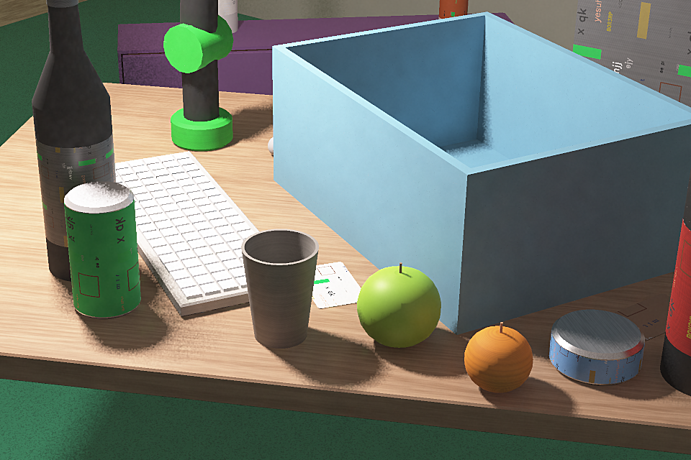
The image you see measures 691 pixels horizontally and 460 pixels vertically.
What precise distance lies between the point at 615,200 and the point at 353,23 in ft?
4.692

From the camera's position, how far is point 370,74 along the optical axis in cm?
151.7

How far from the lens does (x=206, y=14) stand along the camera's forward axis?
1.531m

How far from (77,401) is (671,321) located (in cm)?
154.7

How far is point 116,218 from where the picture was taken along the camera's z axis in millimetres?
1182

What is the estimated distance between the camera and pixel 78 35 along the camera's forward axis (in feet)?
3.959

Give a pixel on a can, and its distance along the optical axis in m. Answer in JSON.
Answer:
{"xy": [103, 249], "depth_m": 1.190}

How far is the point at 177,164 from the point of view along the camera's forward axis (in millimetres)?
1520

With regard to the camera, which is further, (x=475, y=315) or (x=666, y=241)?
(x=666, y=241)

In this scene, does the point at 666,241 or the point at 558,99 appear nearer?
the point at 666,241

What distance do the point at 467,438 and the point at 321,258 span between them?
108.0 centimetres

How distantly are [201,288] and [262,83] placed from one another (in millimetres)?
1274

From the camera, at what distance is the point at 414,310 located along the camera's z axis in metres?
1.151

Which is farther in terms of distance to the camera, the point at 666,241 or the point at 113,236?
the point at 666,241

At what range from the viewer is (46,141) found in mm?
1229

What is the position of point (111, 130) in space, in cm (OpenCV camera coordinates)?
(-23.4, -9.9, 125.5)

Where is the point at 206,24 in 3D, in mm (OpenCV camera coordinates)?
(-170, -252, 1537)

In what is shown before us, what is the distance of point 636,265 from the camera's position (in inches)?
51.26
